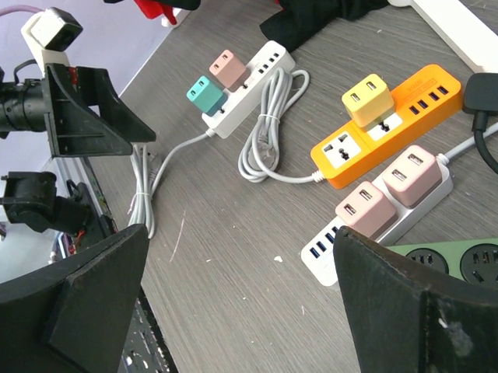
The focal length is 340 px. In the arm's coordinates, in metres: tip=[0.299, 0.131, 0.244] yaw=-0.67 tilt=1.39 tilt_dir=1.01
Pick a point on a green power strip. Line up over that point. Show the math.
Green power strip: at (488, 259)
Going straight down, the gripper lands at: (364, 304)
Error right in the image ~ 0.104 m
Error up in the image ~ 0.016 m
Image right, in the arm's axes = (cos(yaw), sin(yaw)) = (cos(-0.67), sin(-0.67)) = (0.784, -0.621)
Image up, in the arm's axes = (-sin(yaw), cos(yaw)) = (0.621, 0.784)
Move = error right * image right + error up * image up = 0.104 * (0.784, -0.621) + 0.016 * (0.621, 0.784) = (0.091, -0.052) m
Goal = tip + move = (0.299, 0.131) + (0.091, -0.052) = (0.390, 0.079) m
Length of the move = sqrt(0.091**2 + (-0.052)**2) = 0.105 m
Lined up before moving (within 0.02 m)? 0.105 >= 0.02, so no
